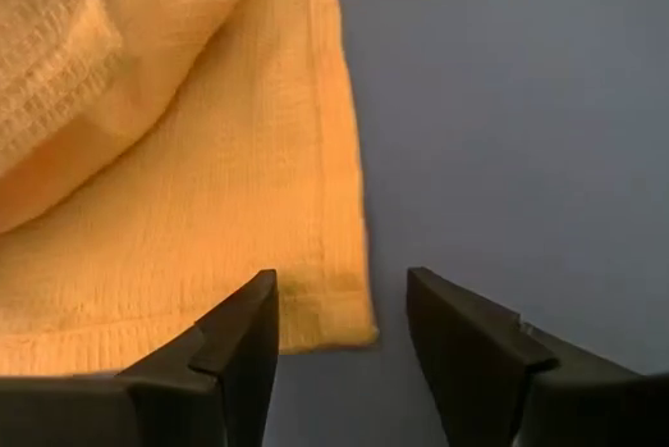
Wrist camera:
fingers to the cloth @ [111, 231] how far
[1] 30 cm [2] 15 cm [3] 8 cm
3
